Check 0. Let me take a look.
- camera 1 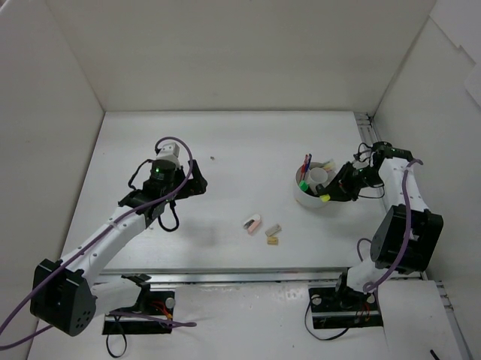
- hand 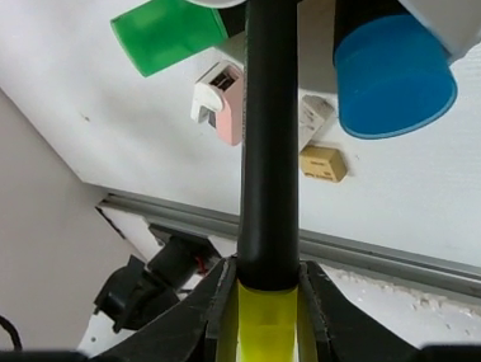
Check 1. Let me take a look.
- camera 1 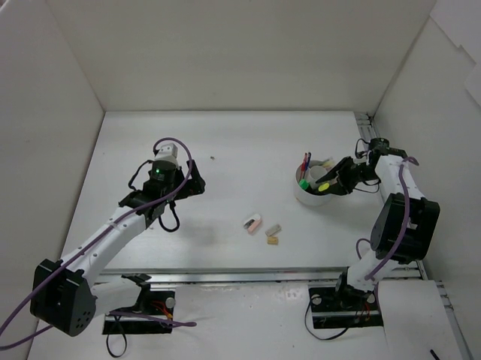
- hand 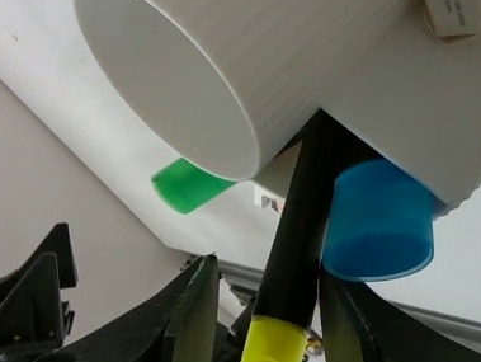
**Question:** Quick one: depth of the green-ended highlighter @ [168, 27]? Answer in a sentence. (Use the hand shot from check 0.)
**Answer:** I'd say 16 centimetres.

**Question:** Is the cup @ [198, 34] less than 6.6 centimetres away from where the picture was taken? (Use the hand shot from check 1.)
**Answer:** No.

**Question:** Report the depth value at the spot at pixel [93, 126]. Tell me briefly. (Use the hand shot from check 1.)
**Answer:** Maybe 69 centimetres.

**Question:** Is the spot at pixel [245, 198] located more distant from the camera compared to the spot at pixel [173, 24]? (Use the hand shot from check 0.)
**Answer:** No.

